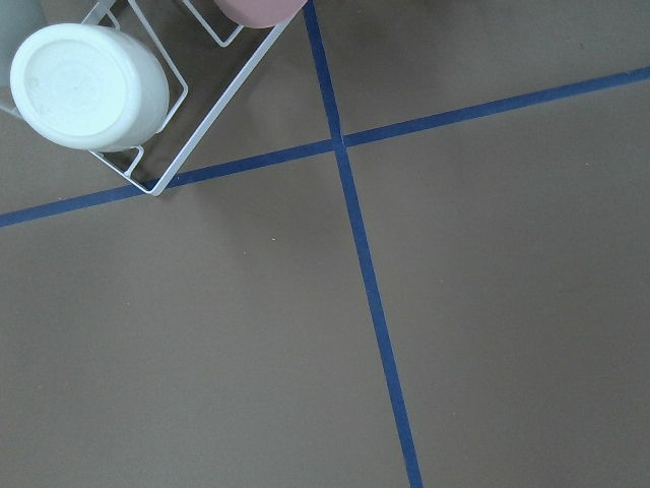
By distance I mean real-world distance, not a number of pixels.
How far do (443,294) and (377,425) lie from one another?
11.4cm

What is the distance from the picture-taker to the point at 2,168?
38.3cm

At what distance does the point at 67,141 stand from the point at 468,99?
0.286 m

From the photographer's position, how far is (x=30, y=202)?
1.252 ft

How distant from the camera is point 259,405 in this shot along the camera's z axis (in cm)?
37.2

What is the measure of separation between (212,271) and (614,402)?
329mm

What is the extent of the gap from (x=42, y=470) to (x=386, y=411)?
279 mm

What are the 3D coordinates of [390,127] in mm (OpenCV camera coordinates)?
(51, -94, 374)

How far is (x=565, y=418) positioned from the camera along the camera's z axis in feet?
1.193

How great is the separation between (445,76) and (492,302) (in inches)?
7.13

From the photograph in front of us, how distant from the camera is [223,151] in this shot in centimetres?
37.8

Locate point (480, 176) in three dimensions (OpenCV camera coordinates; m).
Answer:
(0.122, -0.055, 0.371)

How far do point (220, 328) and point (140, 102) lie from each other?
0.642 ft

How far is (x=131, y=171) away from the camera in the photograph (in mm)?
369

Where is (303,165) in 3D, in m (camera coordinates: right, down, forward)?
(-0.018, -0.065, 0.376)

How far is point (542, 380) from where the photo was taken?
0.365m

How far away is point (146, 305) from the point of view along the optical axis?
0.377 metres

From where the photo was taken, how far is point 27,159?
38.3cm
